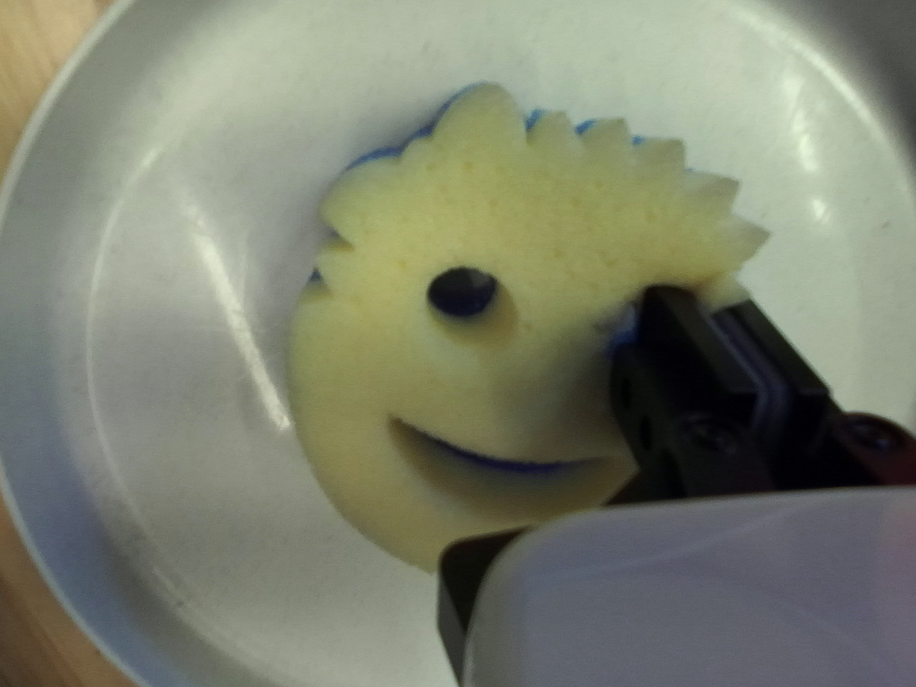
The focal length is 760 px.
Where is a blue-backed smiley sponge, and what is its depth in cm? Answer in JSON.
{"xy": [512, 224], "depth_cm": 14.4}
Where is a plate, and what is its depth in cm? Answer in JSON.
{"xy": [813, 57], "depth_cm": 17.2}
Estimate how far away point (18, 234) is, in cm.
16.1
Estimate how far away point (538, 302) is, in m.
0.150
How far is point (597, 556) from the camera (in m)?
0.073
